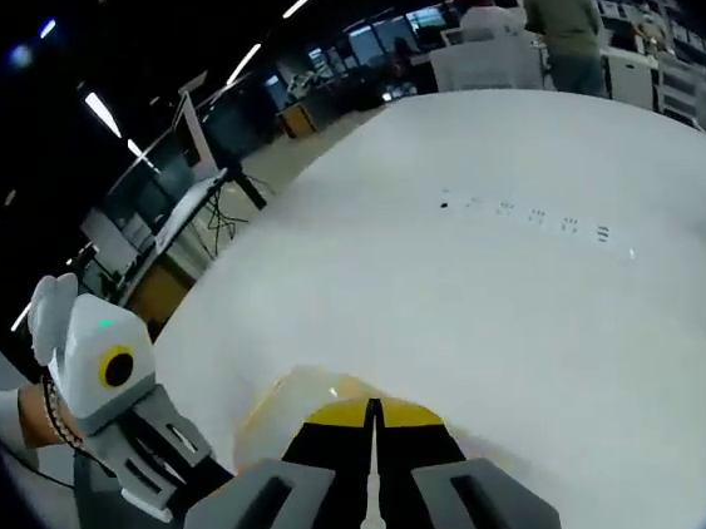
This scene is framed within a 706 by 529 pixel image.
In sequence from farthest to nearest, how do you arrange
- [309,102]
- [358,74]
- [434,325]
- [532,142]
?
[309,102] > [358,74] > [532,142] > [434,325]

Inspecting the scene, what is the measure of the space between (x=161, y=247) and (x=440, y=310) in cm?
63.6

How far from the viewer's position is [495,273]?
235 millimetres

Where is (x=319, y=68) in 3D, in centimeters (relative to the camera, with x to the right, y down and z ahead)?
(-73.6, -392.6, 421.1)

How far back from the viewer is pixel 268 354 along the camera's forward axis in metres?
0.311

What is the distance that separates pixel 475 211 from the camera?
0.304 metres

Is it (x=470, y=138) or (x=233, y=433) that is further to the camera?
(x=470, y=138)

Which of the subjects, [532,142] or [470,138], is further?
[470,138]

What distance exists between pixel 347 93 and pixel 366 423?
216.68 inches

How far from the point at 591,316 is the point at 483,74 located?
3.633 ft

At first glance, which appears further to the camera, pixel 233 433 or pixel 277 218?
pixel 277 218

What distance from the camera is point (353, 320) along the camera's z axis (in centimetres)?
28.4

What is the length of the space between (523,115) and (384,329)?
1.803 feet

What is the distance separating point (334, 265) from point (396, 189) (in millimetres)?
168

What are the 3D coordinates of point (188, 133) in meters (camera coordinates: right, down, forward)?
(-0.469, -0.378, 0.582)

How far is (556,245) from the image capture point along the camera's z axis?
0.709 ft

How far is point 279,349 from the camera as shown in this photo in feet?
1.012

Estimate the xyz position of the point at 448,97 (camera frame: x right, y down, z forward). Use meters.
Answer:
(0.300, -0.558, 0.707)

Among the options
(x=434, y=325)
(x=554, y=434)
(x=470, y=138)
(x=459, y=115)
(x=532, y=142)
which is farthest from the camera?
(x=459, y=115)

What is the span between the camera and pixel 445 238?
29.9 cm

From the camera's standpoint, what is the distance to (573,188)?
0.810 ft

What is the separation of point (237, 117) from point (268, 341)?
605.6 cm

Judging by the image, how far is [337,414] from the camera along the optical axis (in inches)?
3.76
